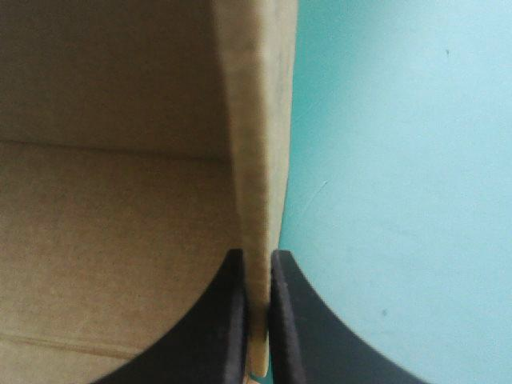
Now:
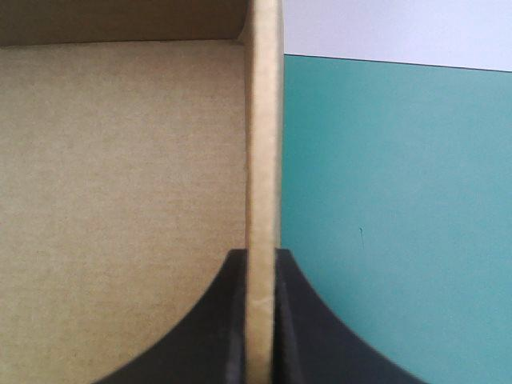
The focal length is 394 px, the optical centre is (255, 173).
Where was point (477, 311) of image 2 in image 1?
out of view
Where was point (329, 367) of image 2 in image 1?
on the gripper
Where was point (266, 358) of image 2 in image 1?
moved
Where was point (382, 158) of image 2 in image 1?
out of view
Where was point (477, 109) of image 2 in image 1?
out of view
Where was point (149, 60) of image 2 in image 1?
out of view
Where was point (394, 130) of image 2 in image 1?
out of view
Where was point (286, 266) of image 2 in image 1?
on the gripper
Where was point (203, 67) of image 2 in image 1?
out of view
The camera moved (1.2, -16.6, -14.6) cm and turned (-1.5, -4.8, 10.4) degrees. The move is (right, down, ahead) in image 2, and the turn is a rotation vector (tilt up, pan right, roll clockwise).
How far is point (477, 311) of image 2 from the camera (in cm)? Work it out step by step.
Same point in image 1: out of view, so can't triangulate
Depth by eye: about 33.0 cm
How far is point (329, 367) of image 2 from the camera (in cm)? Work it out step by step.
Same point in image 1: it moves with the camera, so can't triangulate
Depth by eye: about 6.3 cm
